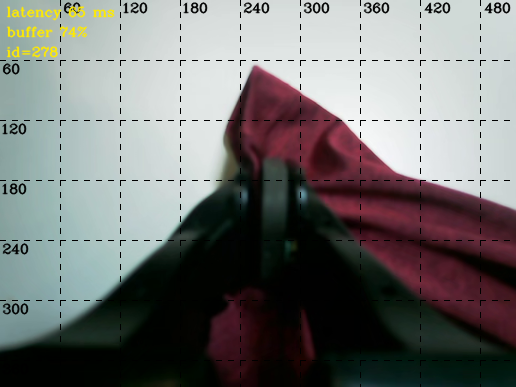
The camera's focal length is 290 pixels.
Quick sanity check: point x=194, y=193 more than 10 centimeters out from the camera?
yes
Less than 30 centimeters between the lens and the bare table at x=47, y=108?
yes
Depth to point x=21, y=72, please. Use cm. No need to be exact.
Close to 14 centimeters.
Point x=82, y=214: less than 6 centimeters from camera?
no
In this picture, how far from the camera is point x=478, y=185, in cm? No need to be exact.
Roughly 12 centimeters.
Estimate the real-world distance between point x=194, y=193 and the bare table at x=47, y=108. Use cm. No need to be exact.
I get 8 centimeters.
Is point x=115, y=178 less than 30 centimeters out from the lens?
yes
